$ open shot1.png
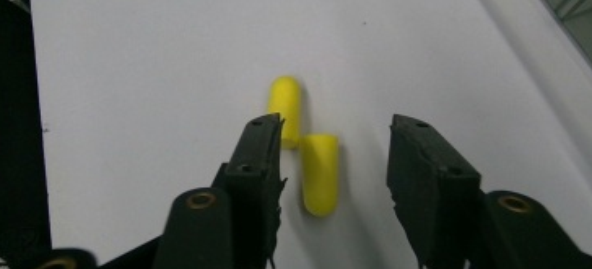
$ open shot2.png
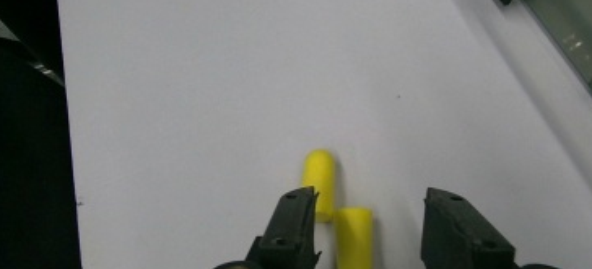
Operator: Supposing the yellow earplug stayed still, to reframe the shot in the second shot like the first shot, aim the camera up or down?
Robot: down
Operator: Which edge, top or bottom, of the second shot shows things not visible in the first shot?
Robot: top
